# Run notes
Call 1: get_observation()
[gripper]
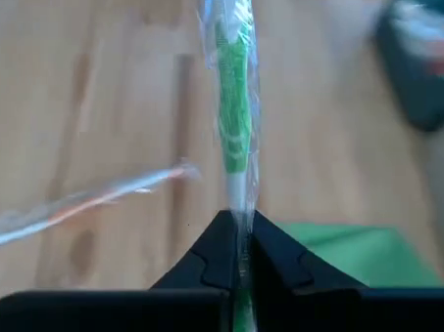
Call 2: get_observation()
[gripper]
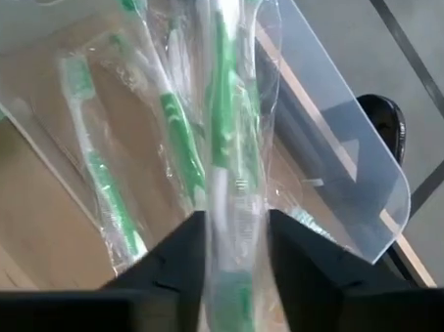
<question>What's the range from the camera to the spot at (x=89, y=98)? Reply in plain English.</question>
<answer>Seen from the camera, the spot at (x=89, y=98) lies at a depth of 0.187 m.</answer>
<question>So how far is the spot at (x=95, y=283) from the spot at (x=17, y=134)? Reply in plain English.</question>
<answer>Taking depth into account, the spot at (x=95, y=283) and the spot at (x=17, y=134) are 0.100 m apart.</answer>
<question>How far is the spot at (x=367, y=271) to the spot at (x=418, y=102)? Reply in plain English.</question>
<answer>The estimated distance from the spot at (x=418, y=102) to the spot at (x=367, y=271) is 1.768 m.</answer>
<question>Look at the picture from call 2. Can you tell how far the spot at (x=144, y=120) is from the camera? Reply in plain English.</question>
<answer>The scene depth at the spot at (x=144, y=120) is 0.196 m.</answer>
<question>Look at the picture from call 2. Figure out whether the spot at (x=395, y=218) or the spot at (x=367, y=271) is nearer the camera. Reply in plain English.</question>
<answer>Of the spot at (x=367, y=271) and the spot at (x=395, y=218), the camera is closer to the spot at (x=367, y=271).</answer>
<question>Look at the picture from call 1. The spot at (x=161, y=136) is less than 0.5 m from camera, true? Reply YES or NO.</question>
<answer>YES</answer>
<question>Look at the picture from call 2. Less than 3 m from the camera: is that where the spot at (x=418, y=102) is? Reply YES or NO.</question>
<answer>YES</answer>
